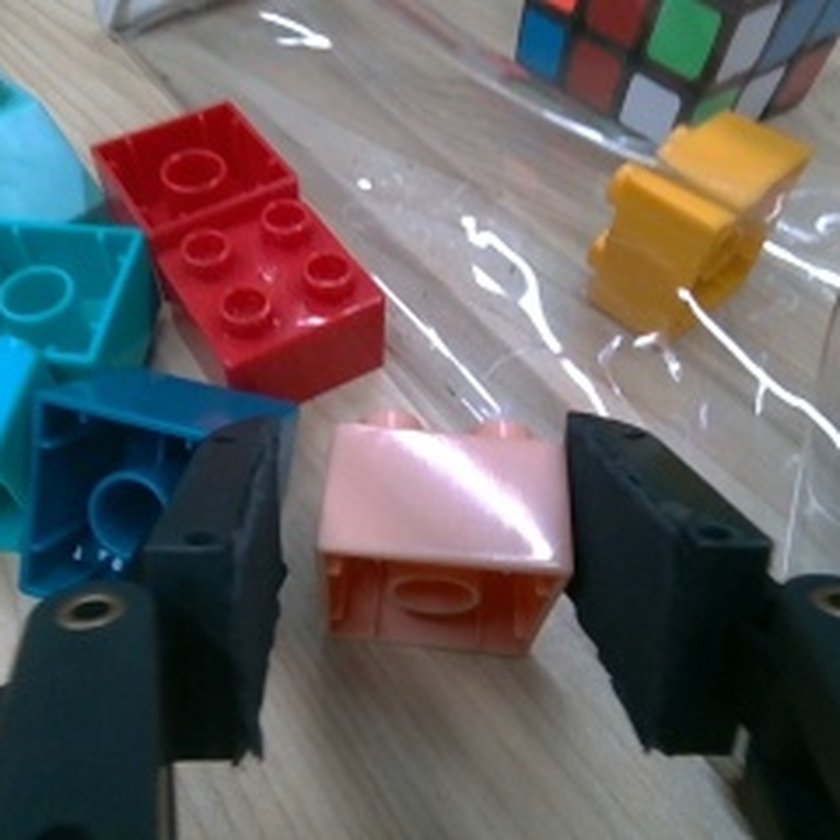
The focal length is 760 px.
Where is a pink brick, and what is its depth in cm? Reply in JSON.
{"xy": [446, 533], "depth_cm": 8.3}
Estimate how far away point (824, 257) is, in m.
0.17
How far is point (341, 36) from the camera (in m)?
0.22
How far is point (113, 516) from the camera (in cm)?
10.0
